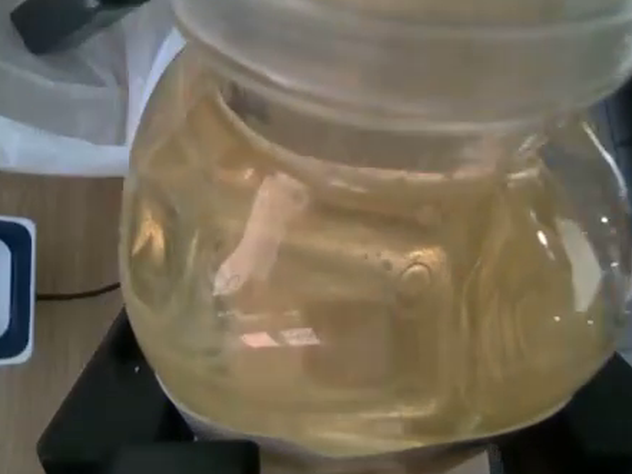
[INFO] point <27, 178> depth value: 34 cm
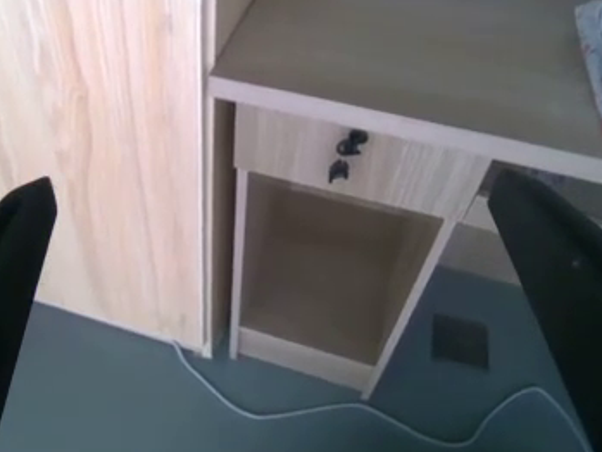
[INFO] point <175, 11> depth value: 54 cm
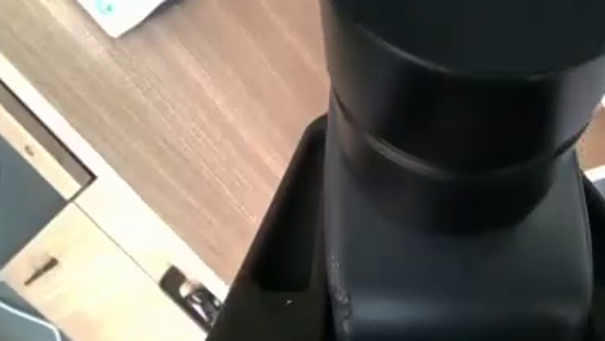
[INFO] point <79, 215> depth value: 57 cm
